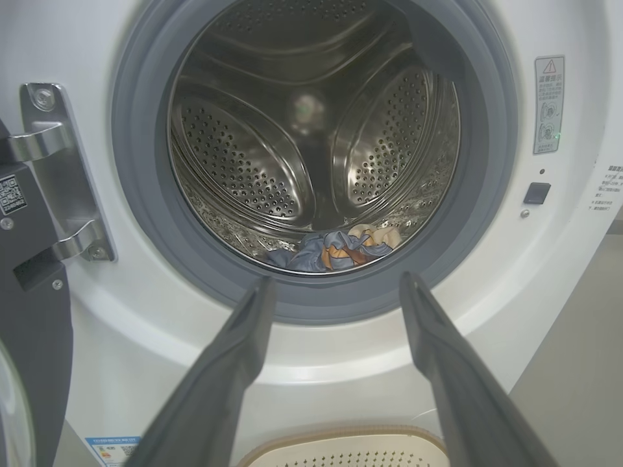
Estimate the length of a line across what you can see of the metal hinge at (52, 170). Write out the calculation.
Actual span ≈ 11.7 cm
Endpoints: (26, 83), (78, 254)
Span in the image = √((78 - 26)² + (254 - 83)²) = 179 px
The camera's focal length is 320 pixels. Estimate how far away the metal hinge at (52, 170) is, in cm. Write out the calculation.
Depth = focal length × actual span / span in the image = 320 × 11.7 / 179 = 20.9 cm
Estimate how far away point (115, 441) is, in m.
0.354
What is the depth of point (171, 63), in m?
0.205
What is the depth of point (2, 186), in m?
0.164
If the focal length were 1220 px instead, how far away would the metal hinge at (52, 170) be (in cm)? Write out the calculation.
Depth = focal length × actual span / span in the image = 1220 × 11.7 / 179 = 79.7 cm
